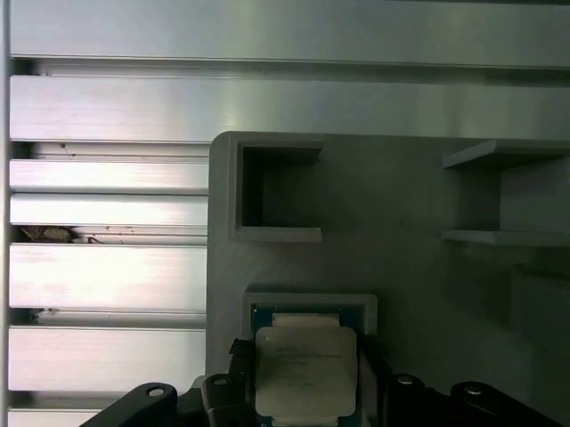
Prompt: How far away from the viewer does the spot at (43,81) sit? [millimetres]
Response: 168 millimeters

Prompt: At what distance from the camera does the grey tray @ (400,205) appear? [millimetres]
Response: 163 millimeters

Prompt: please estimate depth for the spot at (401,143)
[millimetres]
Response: 164 millimeters

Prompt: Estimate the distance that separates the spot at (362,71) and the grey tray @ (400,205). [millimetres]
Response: 67 millimeters

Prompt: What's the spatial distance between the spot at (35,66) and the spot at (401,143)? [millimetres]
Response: 181 millimeters

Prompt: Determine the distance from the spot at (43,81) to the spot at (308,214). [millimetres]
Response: 143 millimeters

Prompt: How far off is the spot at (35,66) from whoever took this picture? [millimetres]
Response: 170 millimeters

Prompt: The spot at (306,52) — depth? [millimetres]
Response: 169 millimeters

